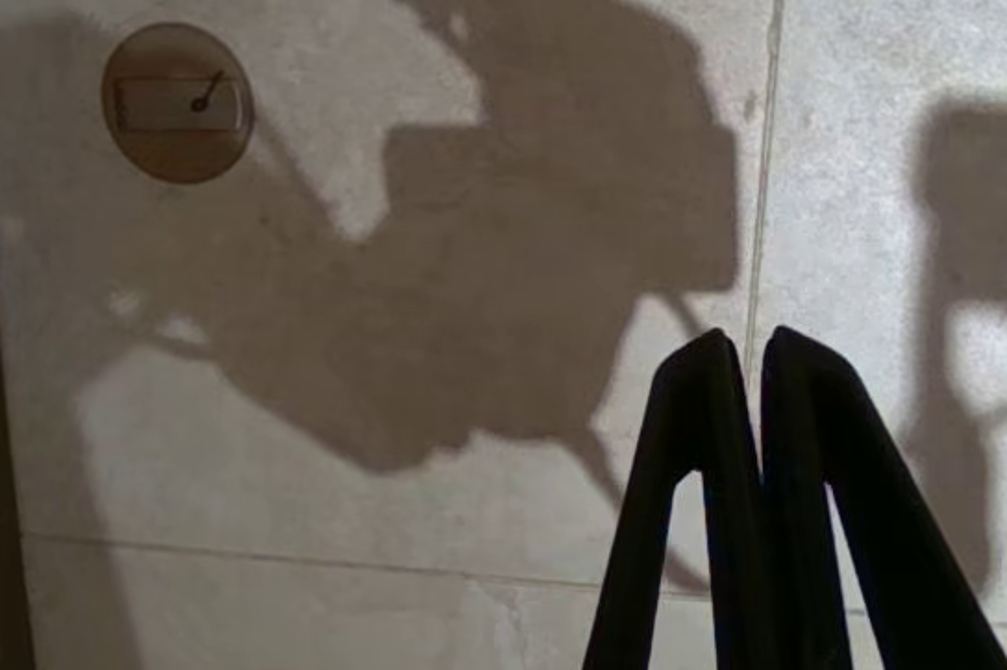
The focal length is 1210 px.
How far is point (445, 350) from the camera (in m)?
0.472
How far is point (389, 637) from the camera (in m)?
0.511
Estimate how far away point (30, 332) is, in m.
0.487
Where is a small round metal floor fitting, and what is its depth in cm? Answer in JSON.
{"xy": [176, 102], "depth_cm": 45.4}
